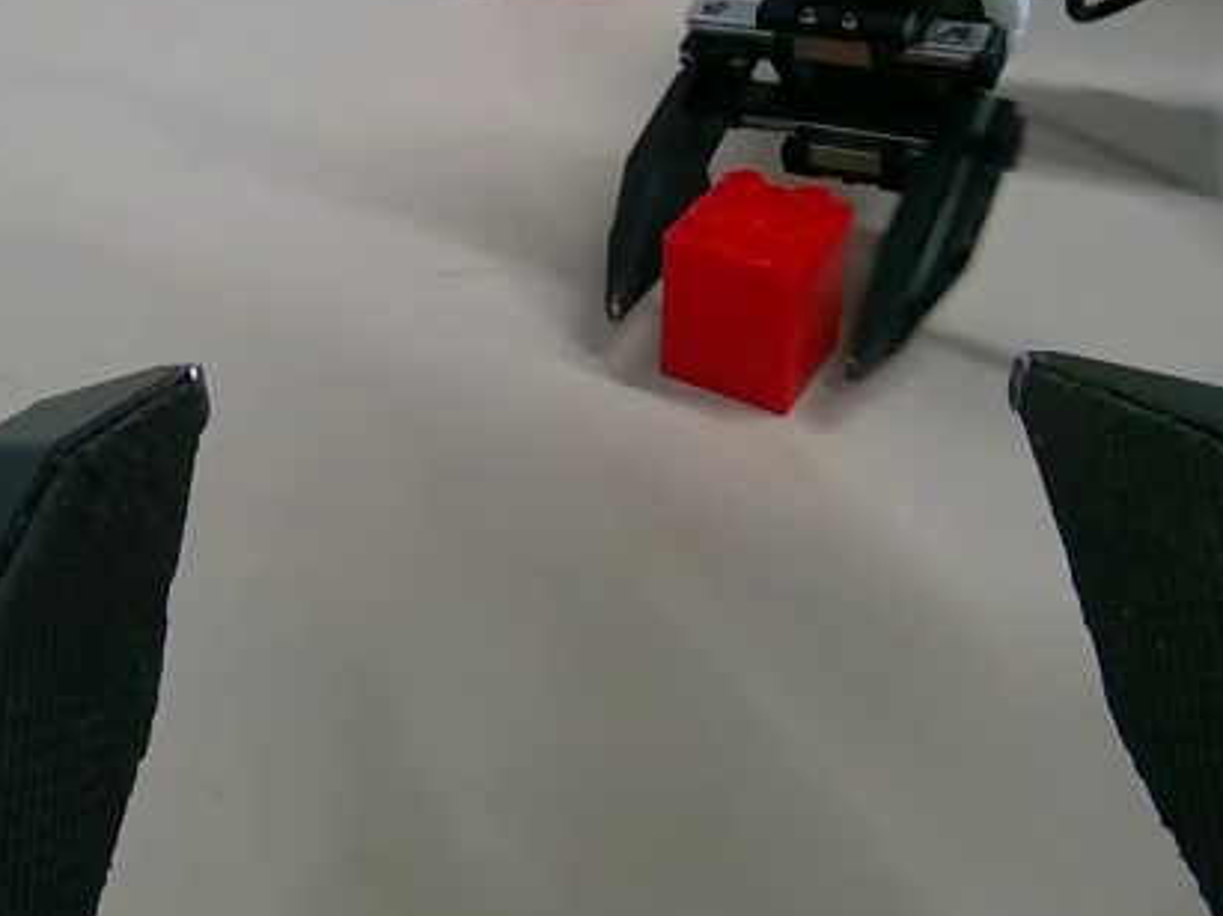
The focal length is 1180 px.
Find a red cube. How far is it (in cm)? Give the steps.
Location: (757, 257)
Opposite edges: (738, 401), (765, 182)
Size in the image = √((765 − 738)² + (401 − 182)²) = 221 px
True size ≈ 4.8 cm
Depth = focal length × true size / size in the image = 1180 × 4.8 / 221 = 25.6 cm
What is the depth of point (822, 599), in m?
0.22
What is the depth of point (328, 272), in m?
0.31
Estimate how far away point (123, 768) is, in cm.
8.1
